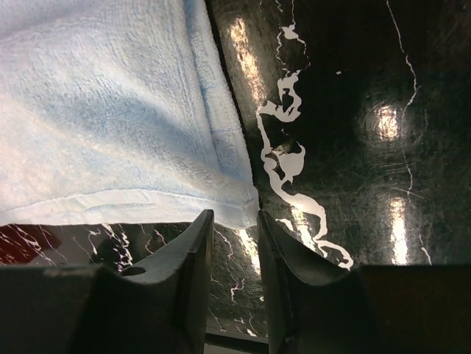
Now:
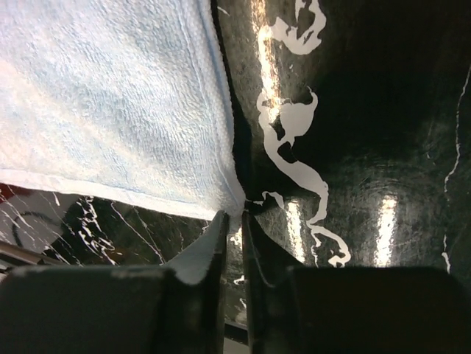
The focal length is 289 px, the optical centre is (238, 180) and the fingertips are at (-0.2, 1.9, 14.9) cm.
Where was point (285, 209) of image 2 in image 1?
[294, 231]
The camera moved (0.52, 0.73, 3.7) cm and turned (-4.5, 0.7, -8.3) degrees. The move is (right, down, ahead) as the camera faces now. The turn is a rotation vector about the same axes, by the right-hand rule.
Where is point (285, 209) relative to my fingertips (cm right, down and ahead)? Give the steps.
In image 1: (294, 231)
Lens distortion: small
With the camera's turn undone = (294, 231) rotated by (4.5, -0.7, 8.3) degrees = (284, 215)
Disparity in y = 215 − 209 = 6 px, too small to triangulate
Estimated depth ≈ 14.0 cm
Right of the camera = (x − centre x) × depth ÷ focal length = (285 − 238) × 14.0 ÷ 289 = 2.3 cm
Down from the camera = (y − centre y) × depth ÷ focal length = (209 − 180) × 14.0 ÷ 289 = 1.4 cm
Offset = (right, down, depth) − fingertips = (2.3, 1.4, 14.0) − (-0.2, 1.9, 14.9) = (2.5, -0.5, -0.9) cm
Would closing now pinch that exact spot? maybe
